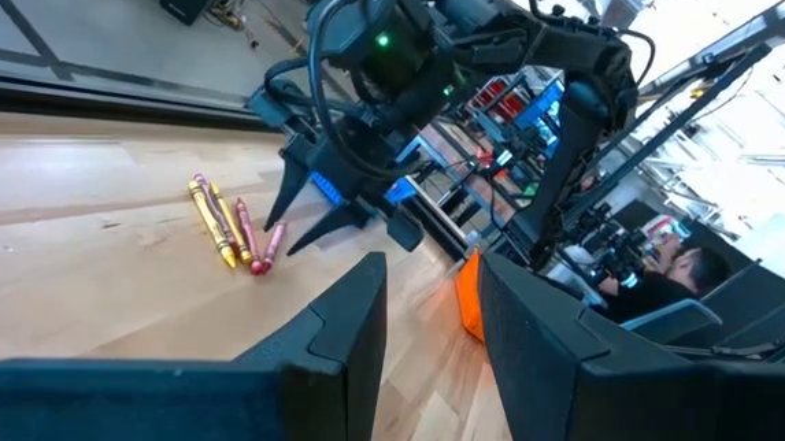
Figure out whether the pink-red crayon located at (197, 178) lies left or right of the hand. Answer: That's left.
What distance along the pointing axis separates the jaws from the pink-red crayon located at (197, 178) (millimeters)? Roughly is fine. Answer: I'd say 282 millimetres.
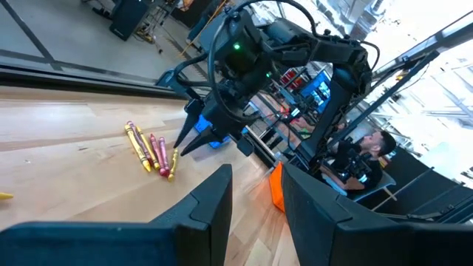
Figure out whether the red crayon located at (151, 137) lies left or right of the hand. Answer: That's left.
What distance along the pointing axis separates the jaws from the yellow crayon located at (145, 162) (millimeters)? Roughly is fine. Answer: I'd say 219 millimetres.
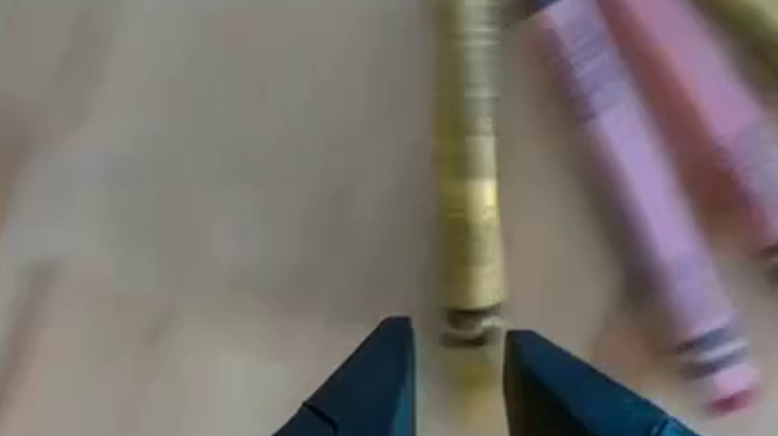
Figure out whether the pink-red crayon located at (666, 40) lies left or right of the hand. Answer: That's right.
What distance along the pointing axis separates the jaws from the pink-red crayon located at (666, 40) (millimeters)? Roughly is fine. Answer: I'd say 10 millimetres.
